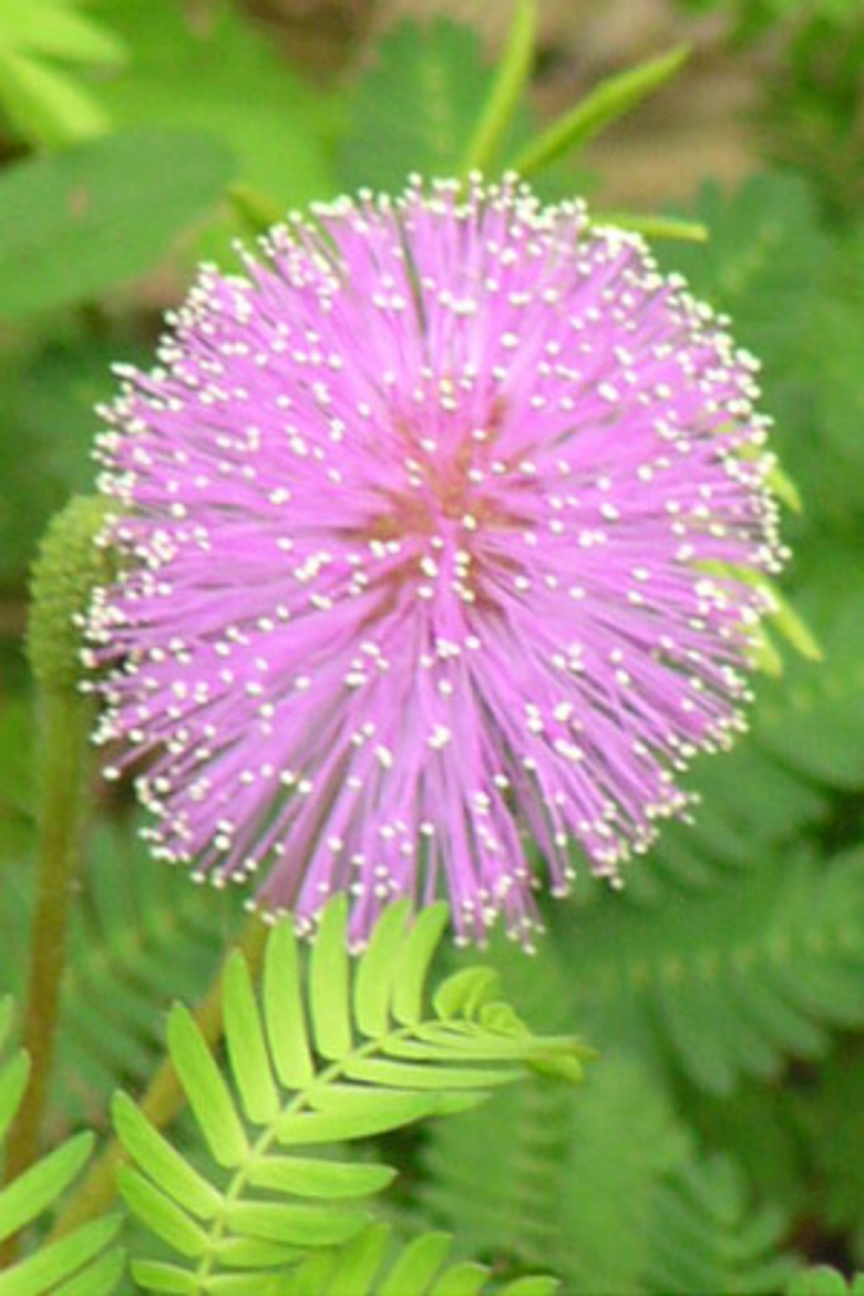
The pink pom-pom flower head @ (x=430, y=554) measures 19 millimeters across.
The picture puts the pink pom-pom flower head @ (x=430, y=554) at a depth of 97 millimeters.
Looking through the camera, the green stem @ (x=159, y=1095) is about 98 millimeters away.
